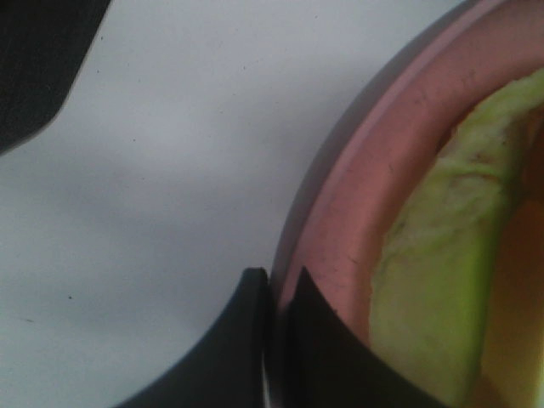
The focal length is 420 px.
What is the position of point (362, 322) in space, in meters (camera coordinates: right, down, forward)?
(0.028, 0.041, 0.131)

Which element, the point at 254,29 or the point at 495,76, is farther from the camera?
the point at 254,29

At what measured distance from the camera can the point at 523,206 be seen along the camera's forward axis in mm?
130

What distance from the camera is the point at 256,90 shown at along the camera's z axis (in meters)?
0.238

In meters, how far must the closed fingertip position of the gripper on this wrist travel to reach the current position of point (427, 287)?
0.050

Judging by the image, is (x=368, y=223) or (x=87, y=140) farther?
(x=87, y=140)

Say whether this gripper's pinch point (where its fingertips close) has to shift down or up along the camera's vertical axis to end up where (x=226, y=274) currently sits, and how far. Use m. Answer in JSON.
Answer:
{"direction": "down", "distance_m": 0.024}

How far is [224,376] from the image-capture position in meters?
0.067

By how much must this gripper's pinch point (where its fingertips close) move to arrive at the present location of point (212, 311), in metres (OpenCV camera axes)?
(-0.039, 0.049, 0.155)

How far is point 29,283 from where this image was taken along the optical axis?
23.2 cm

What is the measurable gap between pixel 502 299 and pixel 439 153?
5.2 cm

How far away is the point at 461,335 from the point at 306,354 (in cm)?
8.3

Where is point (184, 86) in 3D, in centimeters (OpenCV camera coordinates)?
(-4.6, -5.4, 22.5)

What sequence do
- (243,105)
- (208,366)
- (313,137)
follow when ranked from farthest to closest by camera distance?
(313,137), (243,105), (208,366)

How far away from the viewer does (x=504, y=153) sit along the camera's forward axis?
0.128 meters

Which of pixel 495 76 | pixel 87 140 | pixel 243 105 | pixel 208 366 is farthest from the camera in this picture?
pixel 243 105

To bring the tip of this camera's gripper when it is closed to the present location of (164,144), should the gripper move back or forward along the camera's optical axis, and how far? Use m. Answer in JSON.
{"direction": "forward", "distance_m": 0.111}

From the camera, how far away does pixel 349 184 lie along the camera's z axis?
4.67 inches

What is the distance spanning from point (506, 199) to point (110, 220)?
19.2 cm

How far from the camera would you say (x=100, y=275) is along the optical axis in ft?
0.800

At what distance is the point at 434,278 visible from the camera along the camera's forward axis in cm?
13.2

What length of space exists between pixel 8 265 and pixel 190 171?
10.6 centimetres

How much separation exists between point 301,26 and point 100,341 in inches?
8.56

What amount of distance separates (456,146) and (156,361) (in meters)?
0.232

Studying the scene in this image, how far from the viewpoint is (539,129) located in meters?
0.126

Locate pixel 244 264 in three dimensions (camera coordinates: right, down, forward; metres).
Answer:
(-0.018, 0.049, 0.273)

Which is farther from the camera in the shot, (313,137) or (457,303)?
(313,137)
